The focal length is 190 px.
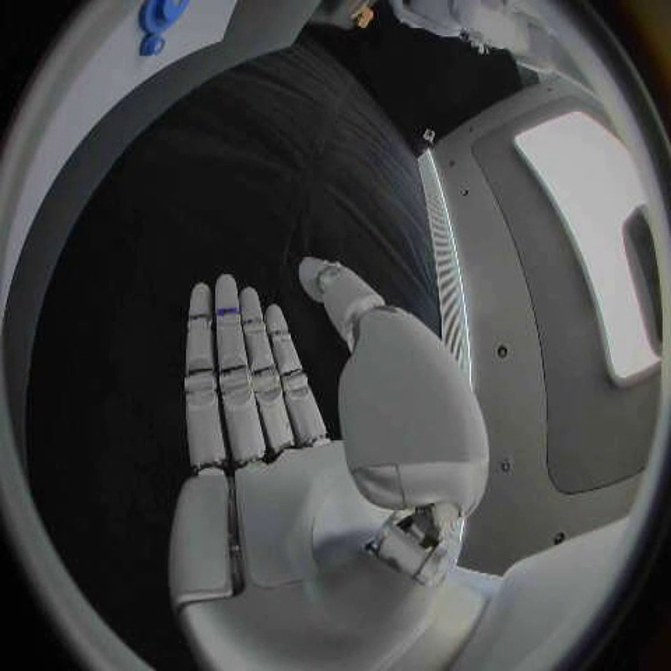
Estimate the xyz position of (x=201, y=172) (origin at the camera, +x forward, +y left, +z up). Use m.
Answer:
(0.466, 0.441, 0.450)

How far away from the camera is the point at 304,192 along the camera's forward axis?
73.3cm

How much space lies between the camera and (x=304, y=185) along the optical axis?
29.09 inches

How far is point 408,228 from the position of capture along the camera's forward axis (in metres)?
1.382

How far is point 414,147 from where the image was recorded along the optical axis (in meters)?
2.107

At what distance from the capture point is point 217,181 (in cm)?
50.0

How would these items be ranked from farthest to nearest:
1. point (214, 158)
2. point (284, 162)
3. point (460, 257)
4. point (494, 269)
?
point (460, 257) → point (494, 269) → point (284, 162) → point (214, 158)

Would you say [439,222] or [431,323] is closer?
[431,323]

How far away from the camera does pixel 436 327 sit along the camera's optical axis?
56.24 inches

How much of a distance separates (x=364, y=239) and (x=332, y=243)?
249 mm

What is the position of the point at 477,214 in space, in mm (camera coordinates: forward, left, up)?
(1338, -1422, 931)

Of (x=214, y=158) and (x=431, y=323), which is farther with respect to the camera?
(x=431, y=323)

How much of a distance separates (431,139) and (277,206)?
2.747 metres

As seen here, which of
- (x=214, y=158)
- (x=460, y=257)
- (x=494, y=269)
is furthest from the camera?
(x=460, y=257)

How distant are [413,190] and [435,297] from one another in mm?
971

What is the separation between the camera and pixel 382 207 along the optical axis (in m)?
1.145

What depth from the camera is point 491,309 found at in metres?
1.178

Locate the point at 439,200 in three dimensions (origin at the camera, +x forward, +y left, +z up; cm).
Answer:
(175.2, -127.5, 125.2)

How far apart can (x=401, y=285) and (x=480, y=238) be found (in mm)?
1032

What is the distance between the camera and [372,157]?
3.954 ft

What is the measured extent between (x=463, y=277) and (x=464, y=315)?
295 millimetres

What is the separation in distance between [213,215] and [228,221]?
5.4 centimetres

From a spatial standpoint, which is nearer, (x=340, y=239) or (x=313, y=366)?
(x=313, y=366)
